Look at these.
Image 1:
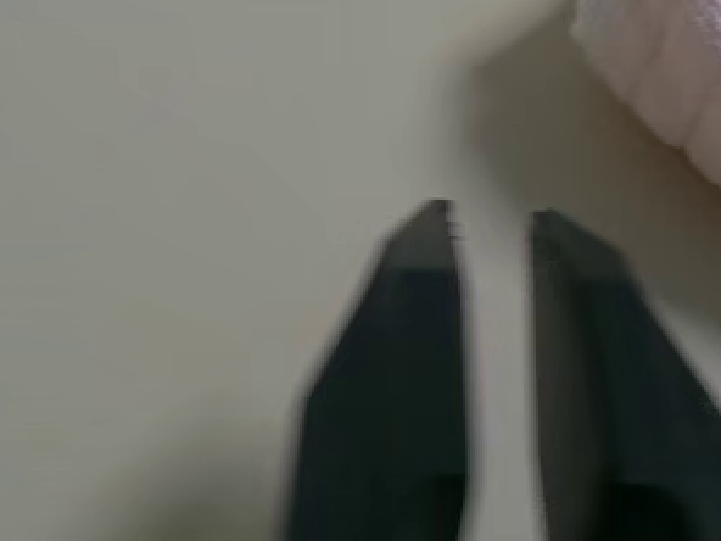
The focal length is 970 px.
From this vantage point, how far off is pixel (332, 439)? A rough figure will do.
approximately 0.09 metres
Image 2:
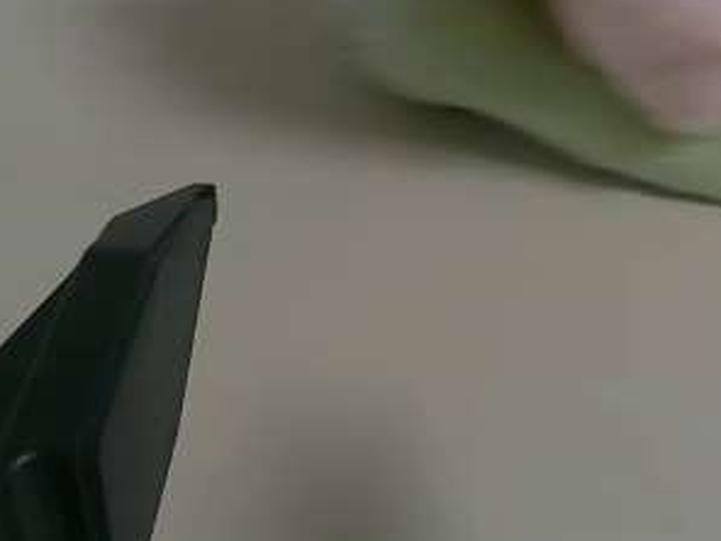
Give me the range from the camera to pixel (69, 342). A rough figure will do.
approximately 0.09 metres
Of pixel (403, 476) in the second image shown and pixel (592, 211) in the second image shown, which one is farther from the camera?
pixel (592, 211) in the second image shown
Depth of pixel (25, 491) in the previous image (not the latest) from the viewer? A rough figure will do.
approximately 0.15 metres
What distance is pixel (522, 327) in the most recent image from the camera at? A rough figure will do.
approximately 0.21 metres
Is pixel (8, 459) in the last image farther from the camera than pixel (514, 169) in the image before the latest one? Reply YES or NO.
NO
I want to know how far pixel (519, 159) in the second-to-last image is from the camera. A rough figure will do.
approximately 0.19 metres
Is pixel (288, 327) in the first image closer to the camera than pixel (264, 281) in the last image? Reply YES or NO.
YES
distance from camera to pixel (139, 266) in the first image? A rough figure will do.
approximately 0.17 metres
